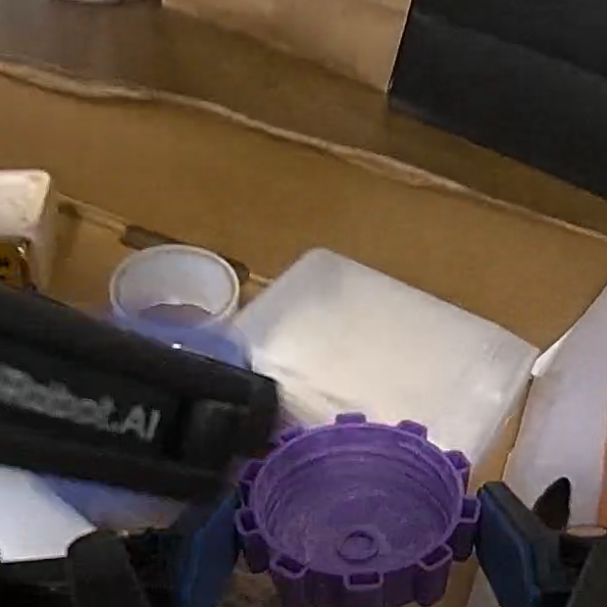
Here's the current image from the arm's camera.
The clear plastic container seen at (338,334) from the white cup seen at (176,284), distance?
Best guess: 2.5 inches.
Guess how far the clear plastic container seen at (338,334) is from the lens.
8.6 inches from the camera.
